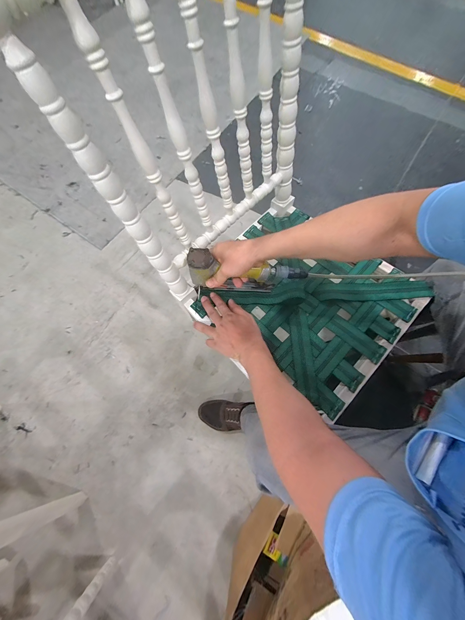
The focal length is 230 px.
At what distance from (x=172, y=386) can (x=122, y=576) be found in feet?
1.97

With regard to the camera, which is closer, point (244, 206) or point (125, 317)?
point (244, 206)

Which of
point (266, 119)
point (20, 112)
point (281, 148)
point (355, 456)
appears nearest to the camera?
point (355, 456)

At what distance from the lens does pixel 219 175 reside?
1.389 ft

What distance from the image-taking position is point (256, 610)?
64.8cm

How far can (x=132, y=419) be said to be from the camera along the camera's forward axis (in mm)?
883

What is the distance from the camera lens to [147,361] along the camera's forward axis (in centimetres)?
93.8

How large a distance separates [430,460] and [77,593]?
3.740 feet

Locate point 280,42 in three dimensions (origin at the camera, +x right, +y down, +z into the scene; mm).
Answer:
(75, -416, 356)

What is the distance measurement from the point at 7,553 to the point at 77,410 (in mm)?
436

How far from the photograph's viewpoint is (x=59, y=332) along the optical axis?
971 mm

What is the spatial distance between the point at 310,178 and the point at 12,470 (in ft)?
5.88

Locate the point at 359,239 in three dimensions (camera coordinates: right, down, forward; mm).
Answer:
(193, -108, 349)

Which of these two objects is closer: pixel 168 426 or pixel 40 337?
pixel 168 426

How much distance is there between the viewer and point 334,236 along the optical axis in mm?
358

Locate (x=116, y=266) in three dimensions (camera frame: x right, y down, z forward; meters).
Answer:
(-0.536, -0.201, 1.059)

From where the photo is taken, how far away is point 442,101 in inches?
54.28

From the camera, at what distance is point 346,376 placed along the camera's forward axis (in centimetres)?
50.3

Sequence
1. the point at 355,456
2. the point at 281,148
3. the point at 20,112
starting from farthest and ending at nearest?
the point at 20,112 > the point at 281,148 > the point at 355,456

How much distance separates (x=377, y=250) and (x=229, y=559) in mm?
1032

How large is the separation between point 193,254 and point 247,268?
110 mm

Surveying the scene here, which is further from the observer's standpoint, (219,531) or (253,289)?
(219,531)

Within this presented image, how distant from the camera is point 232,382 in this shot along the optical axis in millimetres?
922
